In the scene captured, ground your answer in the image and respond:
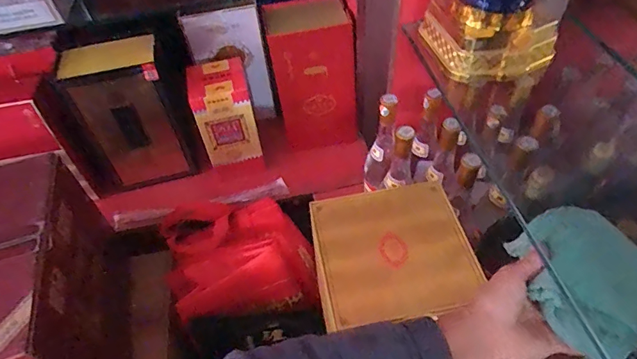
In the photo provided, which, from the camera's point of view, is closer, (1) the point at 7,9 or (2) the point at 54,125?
(1) the point at 7,9

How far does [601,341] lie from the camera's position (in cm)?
36.0

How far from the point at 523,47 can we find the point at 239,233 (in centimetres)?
58.9

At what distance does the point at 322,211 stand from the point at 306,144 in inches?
17.60

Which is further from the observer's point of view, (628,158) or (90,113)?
(90,113)

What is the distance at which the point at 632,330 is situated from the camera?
0.357m

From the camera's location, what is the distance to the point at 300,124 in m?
0.978

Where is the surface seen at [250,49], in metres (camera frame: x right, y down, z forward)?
(-0.152, -0.292, 0.982)

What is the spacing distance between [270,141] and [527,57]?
2.106 feet

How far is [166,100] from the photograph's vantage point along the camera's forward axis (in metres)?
0.867

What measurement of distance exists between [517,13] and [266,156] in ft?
2.107

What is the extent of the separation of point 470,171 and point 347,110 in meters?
0.420

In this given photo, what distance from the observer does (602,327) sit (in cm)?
36.0

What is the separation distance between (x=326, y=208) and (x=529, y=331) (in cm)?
29.5

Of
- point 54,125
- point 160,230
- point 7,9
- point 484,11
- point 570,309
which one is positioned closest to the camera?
point 570,309

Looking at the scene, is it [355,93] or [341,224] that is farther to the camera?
[355,93]

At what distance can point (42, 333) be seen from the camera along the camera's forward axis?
0.610 metres

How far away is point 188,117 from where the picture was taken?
919 millimetres

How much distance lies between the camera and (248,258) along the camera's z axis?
801mm

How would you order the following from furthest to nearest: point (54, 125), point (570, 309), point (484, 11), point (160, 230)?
point (160, 230), point (54, 125), point (484, 11), point (570, 309)

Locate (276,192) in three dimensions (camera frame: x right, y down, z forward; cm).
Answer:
(-9.0, 2.8, 93.8)

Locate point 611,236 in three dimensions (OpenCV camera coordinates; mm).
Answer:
(269, 53, 402)

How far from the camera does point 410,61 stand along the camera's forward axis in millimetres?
731
